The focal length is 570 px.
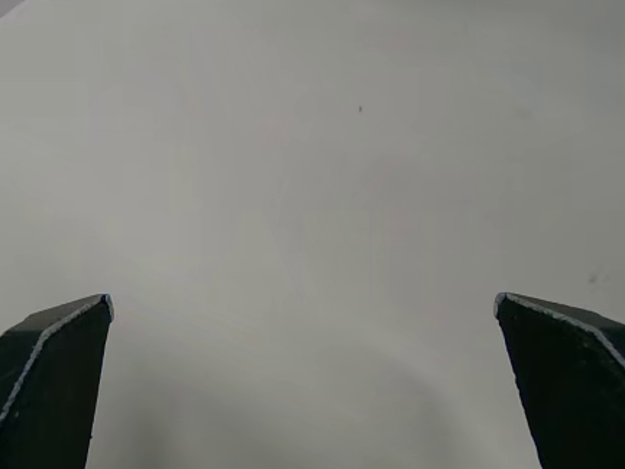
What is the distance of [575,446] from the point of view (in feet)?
0.26

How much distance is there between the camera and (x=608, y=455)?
7.2 cm

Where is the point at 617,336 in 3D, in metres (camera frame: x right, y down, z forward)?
(0.039, 0.013, 0.075)

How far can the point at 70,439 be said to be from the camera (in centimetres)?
7.4

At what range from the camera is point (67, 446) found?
2.84 inches

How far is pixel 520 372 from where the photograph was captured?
0.313 ft

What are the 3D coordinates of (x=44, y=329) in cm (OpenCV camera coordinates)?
(-3.5, 1.2, 7.1)

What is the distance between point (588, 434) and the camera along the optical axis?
0.08m

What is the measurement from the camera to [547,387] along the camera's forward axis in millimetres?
86

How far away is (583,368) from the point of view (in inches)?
3.03

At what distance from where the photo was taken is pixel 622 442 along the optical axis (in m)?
0.07
